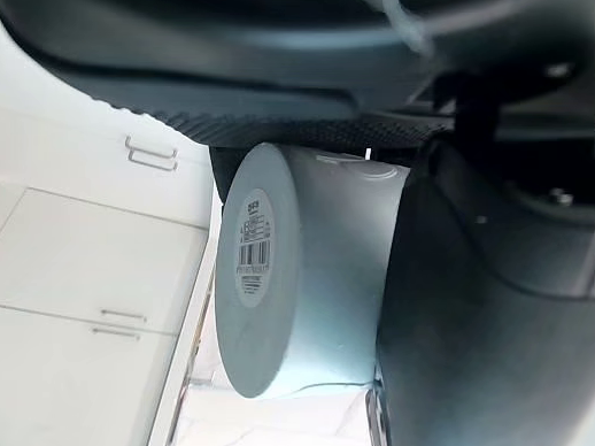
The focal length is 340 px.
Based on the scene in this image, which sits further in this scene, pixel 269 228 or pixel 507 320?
pixel 269 228

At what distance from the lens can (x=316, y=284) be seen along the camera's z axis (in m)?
0.068

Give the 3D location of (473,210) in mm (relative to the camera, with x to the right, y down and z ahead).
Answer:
(24, -2, 46)

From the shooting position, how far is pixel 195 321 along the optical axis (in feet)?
3.864

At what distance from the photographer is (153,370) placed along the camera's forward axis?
108.4cm

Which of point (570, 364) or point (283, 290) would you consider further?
point (283, 290)

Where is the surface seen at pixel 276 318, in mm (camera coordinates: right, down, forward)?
(-5, 21, 73)

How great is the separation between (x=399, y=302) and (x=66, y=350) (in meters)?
1.292

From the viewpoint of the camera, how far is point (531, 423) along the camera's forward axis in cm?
4.9

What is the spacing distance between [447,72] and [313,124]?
0.112 feet

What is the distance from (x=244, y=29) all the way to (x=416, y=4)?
0.023 meters

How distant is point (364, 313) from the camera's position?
70 millimetres

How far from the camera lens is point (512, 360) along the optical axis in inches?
1.85

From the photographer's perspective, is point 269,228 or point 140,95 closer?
point 140,95

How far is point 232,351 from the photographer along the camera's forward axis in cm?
9.3

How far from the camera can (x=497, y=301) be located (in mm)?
46

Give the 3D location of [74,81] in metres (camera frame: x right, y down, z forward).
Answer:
(-0.036, -0.023, 0.057)

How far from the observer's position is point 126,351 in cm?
110.1

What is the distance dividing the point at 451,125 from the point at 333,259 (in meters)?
0.037

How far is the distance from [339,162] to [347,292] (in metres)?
0.033
